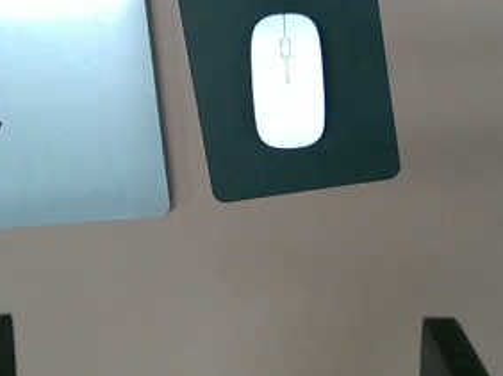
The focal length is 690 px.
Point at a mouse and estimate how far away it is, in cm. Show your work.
Pixel: (288, 91)
Edges: (283, 13), (291, 148)
Span in pixels = sqrt((291 - 283)^2 + (148 - 13)^2) = 135 px
Real span: about 11.3 cm
Depth = focal length * real span / span in pixels = 690 * 11.3 / 135 = 57.8 cm
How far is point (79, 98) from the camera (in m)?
0.588
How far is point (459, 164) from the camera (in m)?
0.597
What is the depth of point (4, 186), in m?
0.605
